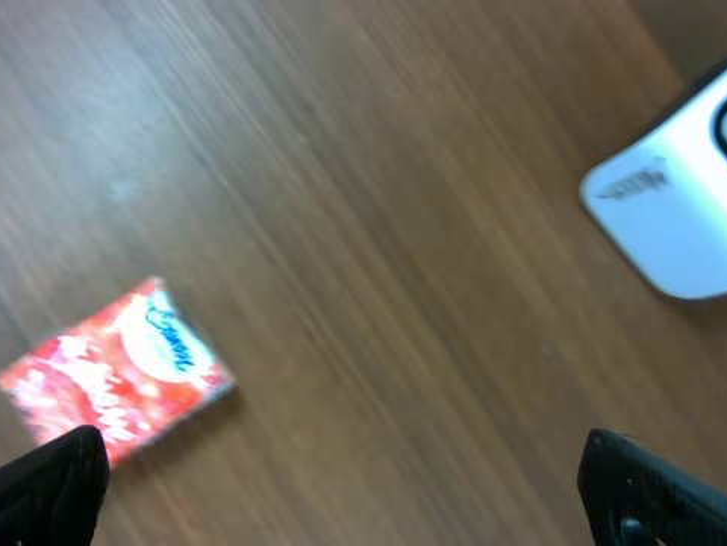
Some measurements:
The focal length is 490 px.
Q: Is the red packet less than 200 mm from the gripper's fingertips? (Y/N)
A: Y.
